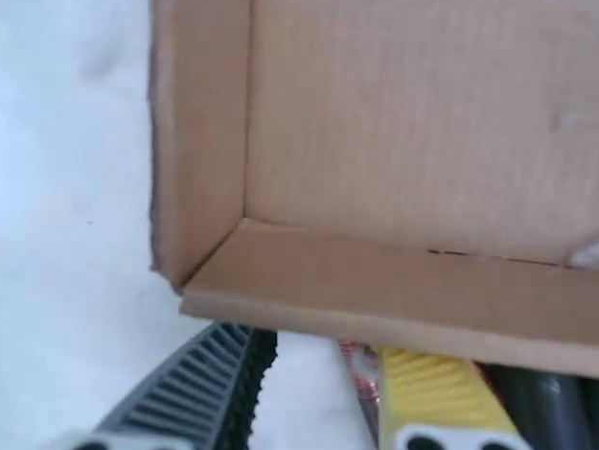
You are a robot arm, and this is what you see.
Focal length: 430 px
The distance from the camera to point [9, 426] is 150 millimeters.
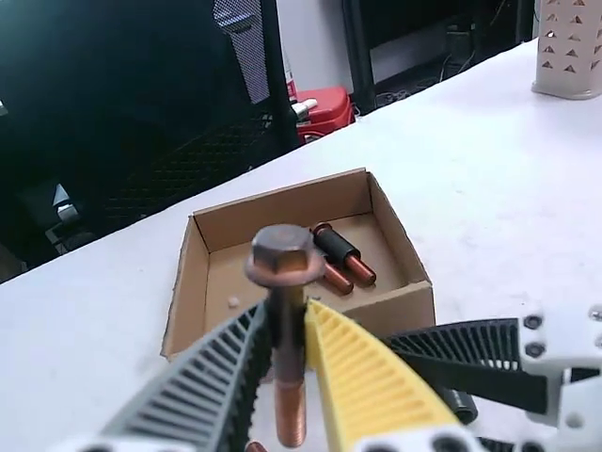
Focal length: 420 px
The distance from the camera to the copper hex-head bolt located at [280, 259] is 111 millimeters.
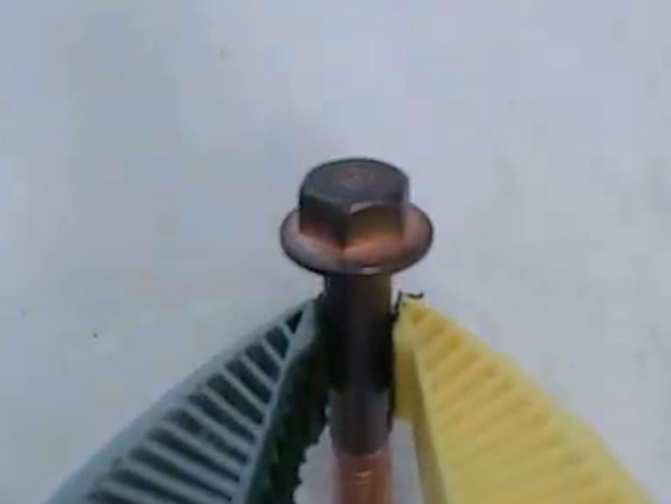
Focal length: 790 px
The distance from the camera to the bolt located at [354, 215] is 106 millimeters.
